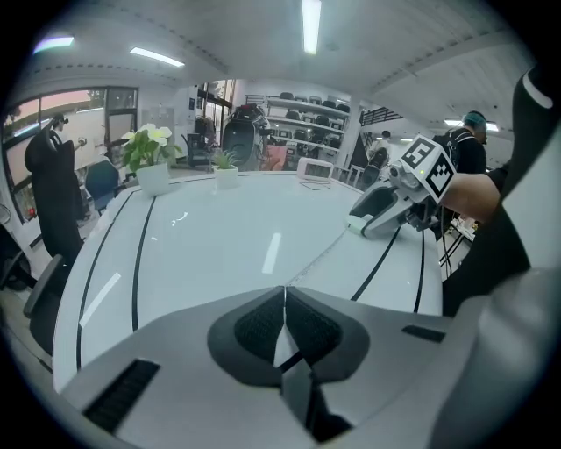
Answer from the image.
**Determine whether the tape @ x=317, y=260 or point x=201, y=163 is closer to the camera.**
tape @ x=317, y=260

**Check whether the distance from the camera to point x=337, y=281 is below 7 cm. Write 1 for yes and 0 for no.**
0

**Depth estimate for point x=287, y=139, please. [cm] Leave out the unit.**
290.7

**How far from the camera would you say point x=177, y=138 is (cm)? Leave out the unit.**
303.6

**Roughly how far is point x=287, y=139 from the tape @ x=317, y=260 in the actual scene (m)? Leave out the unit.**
3.449

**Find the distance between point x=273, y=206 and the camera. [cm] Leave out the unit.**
26.5

